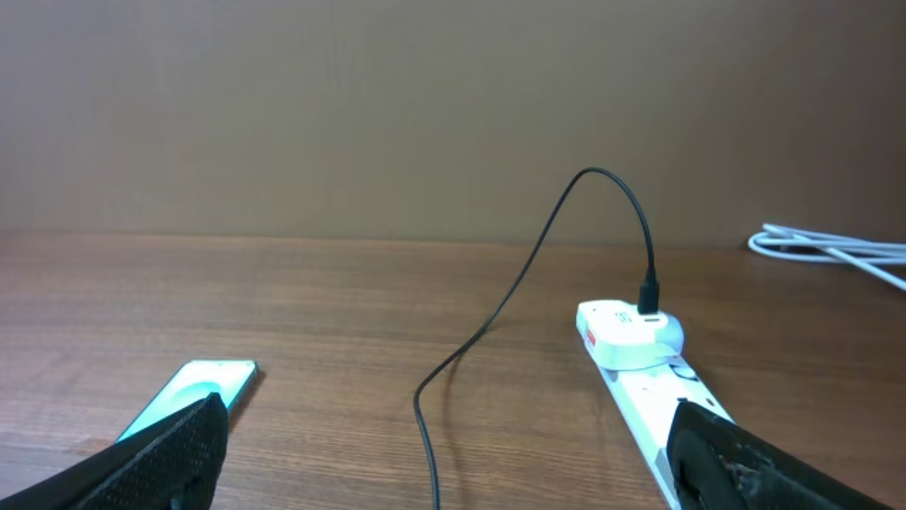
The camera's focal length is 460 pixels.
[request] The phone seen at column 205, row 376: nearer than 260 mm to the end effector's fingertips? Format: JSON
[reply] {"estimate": false}
